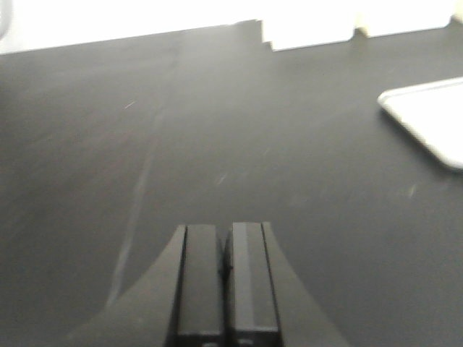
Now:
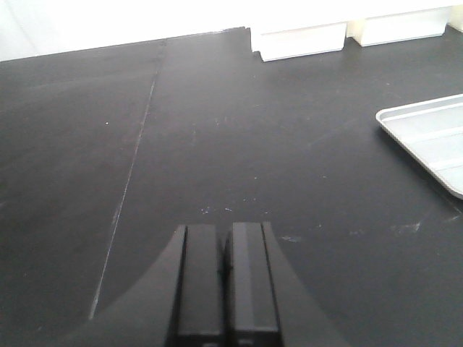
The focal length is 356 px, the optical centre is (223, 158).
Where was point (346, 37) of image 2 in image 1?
[355, 27]
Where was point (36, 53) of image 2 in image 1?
[58, 43]
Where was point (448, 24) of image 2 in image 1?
[452, 17]
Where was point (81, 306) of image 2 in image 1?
[113, 254]
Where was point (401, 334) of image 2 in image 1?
[392, 276]
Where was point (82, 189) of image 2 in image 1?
[108, 162]
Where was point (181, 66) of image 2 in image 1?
[196, 55]
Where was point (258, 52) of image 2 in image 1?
[269, 42]
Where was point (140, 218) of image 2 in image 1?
[162, 185]
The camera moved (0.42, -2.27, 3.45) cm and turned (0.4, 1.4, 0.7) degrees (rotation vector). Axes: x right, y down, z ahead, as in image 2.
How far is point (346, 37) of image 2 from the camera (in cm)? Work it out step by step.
Match in image 1: (355, 27)
Lens distortion: small
Without the rotation = (355, 27) rotated by (-0.4, -1.4, -0.7) degrees = (343, 29)
Shift in y = 29 − 37 = -8 px, too small to triangulate
Depth ≈ 59.7 cm
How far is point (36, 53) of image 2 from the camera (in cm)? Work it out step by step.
Match in image 1: (58, 43)
Lens distortion: small
Without the rotation = (58, 43) rotated by (-0.4, -1.4, -0.7) degrees = (46, 46)
Shift in x = 46 − 36 = 10 px
Pixels from centre = 46 − 223 = -177 px
Depth = (focal length × move right − pixels from centre × move ahead) ÷ shift = (356 × 0.42 − (-177) × 3.45) ÷ 10 = (149.52 − (-610.65)) ÷ 10 = 760.17 ÷ 10 = 76.0 cm
